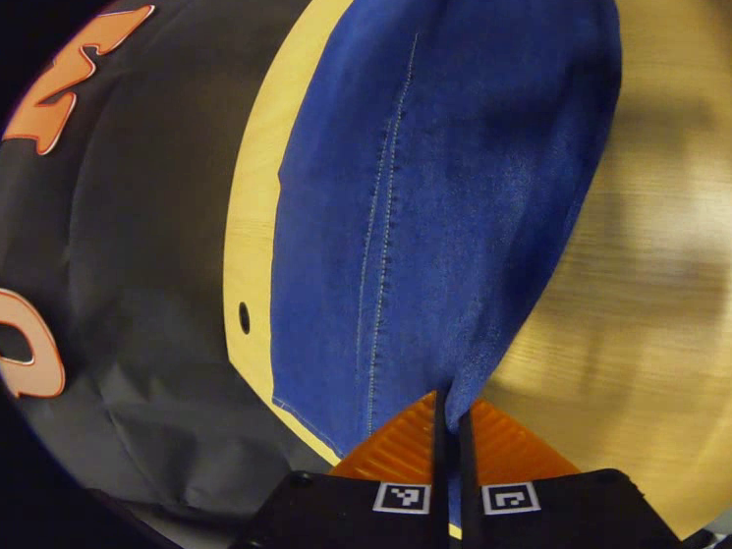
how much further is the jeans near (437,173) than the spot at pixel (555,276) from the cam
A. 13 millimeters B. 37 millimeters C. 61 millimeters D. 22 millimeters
B. 37 millimeters
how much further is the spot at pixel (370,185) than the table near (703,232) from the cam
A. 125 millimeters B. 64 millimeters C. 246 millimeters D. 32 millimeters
A. 125 millimeters
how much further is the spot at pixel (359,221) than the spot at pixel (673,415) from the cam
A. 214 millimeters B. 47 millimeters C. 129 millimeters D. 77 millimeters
C. 129 millimeters
